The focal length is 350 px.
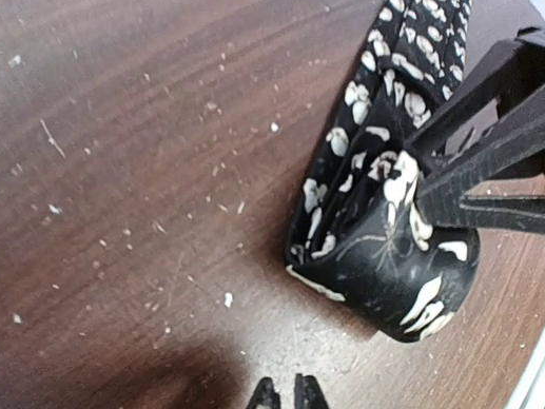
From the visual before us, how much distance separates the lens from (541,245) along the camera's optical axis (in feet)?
0.653

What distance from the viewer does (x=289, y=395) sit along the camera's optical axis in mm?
117

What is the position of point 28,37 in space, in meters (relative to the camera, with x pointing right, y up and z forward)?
(-0.107, 0.073, 0.118)

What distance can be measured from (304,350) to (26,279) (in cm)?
10.2

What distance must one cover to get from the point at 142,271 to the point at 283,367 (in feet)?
0.198

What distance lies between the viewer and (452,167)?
0.106 m

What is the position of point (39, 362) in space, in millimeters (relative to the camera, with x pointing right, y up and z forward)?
(-77, -51, 91)

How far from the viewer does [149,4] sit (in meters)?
0.143

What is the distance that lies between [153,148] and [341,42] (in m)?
0.118

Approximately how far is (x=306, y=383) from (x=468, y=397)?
0.120 metres

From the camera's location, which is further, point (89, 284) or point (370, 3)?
point (370, 3)

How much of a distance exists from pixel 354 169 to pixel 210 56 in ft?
0.262

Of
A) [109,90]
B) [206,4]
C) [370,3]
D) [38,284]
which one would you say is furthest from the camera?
[370,3]

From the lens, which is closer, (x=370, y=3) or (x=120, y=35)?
(x=120, y=35)

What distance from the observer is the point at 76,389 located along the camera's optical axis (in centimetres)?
9.3

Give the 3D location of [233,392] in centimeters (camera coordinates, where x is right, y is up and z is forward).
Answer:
(-1.4, -6.5, 11.1)

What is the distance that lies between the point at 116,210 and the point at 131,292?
0.094 feet

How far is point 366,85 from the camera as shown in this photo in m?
0.170

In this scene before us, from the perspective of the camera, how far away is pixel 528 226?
0.106m

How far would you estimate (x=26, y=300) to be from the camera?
9.6cm

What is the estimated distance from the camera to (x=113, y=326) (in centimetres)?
10.4

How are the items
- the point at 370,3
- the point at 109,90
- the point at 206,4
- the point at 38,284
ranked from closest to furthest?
the point at 38,284 → the point at 109,90 → the point at 206,4 → the point at 370,3
